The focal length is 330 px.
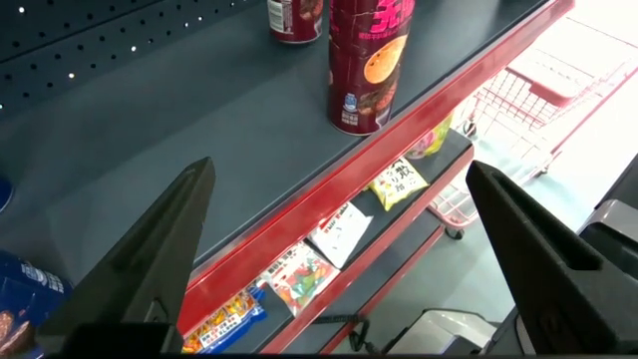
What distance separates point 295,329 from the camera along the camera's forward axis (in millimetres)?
637

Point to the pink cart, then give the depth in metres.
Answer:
(538,99), 0.719 metres

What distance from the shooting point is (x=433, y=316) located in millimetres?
937

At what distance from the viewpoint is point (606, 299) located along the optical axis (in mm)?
71

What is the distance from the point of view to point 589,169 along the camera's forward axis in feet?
4.762

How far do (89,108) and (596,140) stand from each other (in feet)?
6.422

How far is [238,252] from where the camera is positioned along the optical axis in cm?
26.9

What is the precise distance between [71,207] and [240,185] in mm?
152

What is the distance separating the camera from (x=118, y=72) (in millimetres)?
401

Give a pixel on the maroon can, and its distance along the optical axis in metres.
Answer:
(366, 66), 0.274 metres

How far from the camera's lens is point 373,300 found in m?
1.068

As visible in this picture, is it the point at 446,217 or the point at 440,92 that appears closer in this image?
the point at 440,92

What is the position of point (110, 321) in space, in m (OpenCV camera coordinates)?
(-0.041, 0.027, 0.064)

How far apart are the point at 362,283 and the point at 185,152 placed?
0.872 m

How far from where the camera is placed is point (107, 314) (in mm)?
66

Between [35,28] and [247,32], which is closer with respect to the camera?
[35,28]

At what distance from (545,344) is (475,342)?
98.3 cm

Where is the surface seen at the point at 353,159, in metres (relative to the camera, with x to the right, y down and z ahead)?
(0.034, -0.026, 0.320)

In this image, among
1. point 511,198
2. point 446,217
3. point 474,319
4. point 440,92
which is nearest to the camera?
point 511,198
